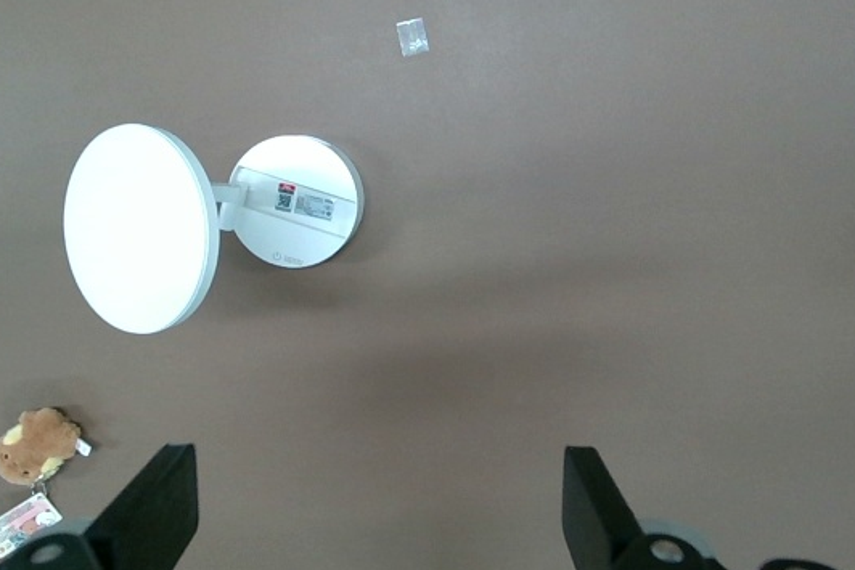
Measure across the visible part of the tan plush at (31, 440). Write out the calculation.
Physical size ≈ 6.2 cm
Endpoints: (17, 421), (55, 473)
Apparent size = √((55 - 17)² + (473 - 421)²) = 64 px
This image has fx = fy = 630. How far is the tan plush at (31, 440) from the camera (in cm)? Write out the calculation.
Depth = focal length · physical size / apparent size = 630 · 6.2 / 64 = 61.0 cm
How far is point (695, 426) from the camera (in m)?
0.59
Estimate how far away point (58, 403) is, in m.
0.62
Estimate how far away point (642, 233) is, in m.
0.57
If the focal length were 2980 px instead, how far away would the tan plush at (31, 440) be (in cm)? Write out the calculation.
Depth = focal length · physical size / apparent size = 2980 · 6.2 / 64 = 288.7 cm
